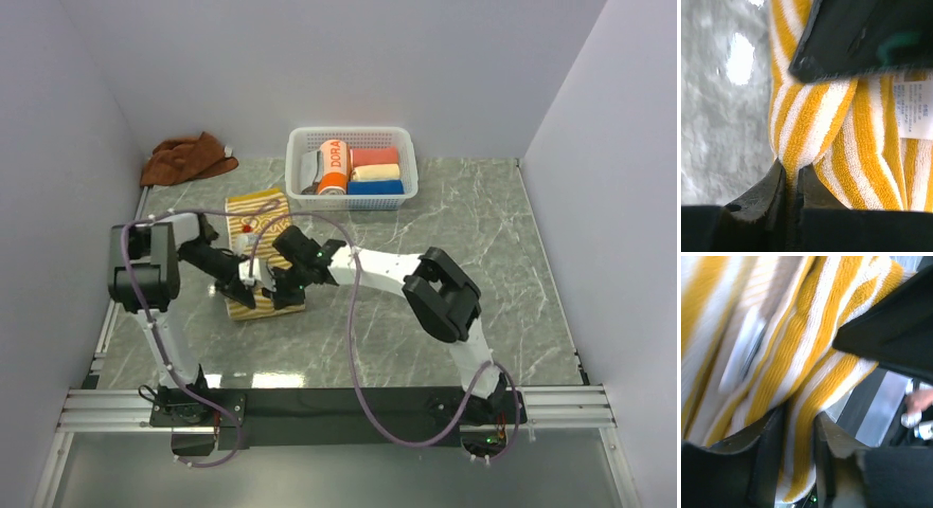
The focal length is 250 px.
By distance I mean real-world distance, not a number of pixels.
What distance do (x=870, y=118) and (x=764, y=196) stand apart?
7.8 cm

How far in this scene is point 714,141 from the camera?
0.18 metres

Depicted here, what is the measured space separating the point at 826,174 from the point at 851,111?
0.04 metres

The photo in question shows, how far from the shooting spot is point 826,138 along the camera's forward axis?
0.12 metres

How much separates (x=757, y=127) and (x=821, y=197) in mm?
106

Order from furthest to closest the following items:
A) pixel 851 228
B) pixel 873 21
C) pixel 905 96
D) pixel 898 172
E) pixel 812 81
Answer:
1. pixel 905 96
2. pixel 898 172
3. pixel 812 81
4. pixel 873 21
5. pixel 851 228

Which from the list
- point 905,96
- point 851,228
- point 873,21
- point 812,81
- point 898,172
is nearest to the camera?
point 851,228

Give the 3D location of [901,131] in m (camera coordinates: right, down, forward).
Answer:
(0.066, 0.004, 0.175)

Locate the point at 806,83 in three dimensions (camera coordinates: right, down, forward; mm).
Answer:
(0, -21, 127)

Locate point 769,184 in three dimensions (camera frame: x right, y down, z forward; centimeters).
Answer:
(-1.5, 2.3, 9.7)

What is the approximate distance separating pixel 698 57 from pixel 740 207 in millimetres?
136

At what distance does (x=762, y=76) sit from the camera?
0.18 meters

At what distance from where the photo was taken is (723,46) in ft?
0.57

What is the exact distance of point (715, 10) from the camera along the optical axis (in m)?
0.17

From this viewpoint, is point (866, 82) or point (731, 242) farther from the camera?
point (866, 82)

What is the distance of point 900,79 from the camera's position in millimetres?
174

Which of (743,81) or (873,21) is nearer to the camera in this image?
(873,21)

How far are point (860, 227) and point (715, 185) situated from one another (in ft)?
0.56

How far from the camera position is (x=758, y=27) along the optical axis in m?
0.17

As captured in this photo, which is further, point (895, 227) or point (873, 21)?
point (873, 21)

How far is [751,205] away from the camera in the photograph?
76 mm

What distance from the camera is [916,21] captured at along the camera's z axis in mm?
87

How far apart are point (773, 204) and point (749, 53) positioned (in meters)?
0.13
